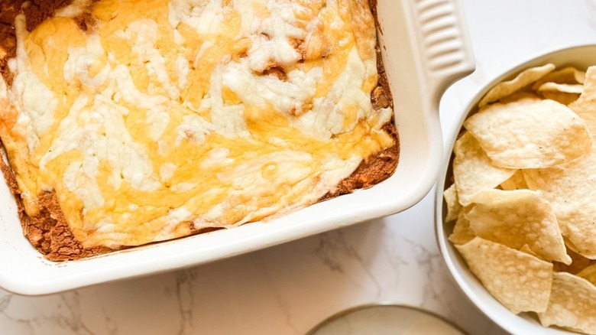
Q1. What distance separates the tortilla chip near (529, 133) from the camera? Don't use digits.
A1. twenty inches

